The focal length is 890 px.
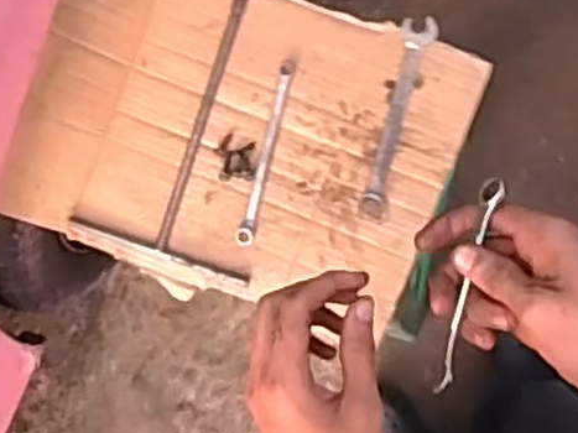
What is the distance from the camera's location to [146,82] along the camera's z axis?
91.0 centimetres

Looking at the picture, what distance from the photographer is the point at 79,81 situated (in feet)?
2.880

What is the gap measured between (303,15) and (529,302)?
531 mm

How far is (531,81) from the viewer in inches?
52.14

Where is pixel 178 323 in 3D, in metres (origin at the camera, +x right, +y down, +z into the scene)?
(-0.170, 0.166, 1.376)

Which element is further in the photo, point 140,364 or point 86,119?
point 140,364

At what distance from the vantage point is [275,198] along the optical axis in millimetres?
893

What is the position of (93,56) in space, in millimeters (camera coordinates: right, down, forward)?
(-190, -155, 881)

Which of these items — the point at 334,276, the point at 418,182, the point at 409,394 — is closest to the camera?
the point at 334,276

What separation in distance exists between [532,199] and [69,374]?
2.485 ft

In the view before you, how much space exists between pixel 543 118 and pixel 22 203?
79.2 centimetres

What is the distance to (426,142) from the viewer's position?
87.0cm

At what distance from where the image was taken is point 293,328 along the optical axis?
45.5 cm

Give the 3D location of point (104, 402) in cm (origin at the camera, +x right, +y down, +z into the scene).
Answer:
(-28.5, 28.8, 137.4)

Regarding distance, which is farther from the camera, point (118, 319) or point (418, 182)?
point (118, 319)

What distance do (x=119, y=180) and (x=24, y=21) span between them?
0.232 m

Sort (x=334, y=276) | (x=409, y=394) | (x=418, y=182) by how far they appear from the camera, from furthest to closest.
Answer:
(x=409, y=394), (x=418, y=182), (x=334, y=276)

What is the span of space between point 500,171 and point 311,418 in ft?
3.073

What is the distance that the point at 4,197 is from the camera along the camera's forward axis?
853 mm

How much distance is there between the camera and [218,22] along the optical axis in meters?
0.901

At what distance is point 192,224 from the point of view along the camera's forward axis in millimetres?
898

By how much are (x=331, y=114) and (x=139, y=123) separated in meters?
0.195

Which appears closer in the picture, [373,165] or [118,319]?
[373,165]
